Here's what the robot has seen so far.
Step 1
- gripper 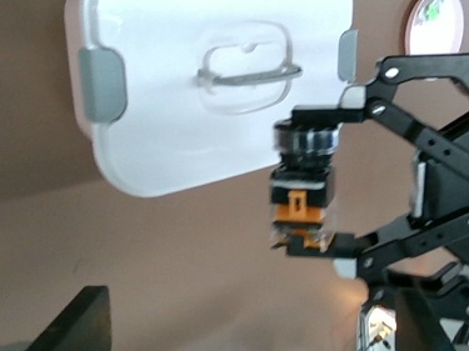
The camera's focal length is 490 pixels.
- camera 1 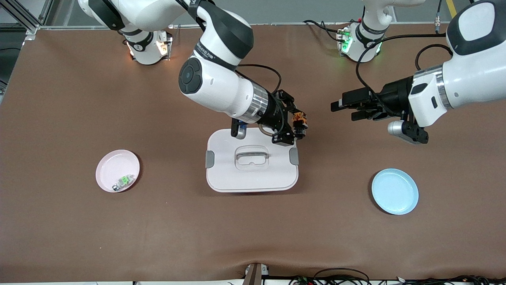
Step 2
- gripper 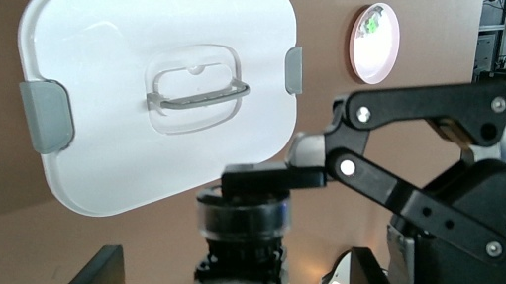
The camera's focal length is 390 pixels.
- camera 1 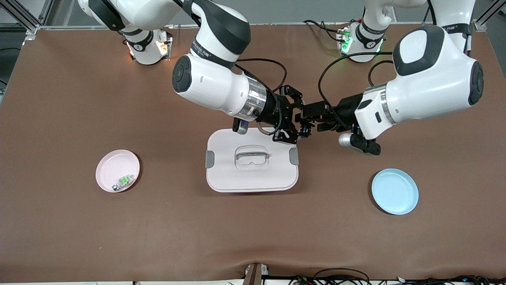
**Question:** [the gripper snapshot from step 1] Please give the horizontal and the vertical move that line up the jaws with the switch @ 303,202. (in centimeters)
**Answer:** 2.0 cm right, 2.2 cm up

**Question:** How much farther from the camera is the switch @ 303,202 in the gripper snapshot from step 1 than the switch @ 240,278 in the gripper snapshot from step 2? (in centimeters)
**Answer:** 7.8 cm

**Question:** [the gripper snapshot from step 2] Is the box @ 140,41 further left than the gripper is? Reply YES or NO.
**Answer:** YES

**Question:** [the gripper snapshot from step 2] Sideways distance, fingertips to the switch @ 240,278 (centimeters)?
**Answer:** 0.2 cm right

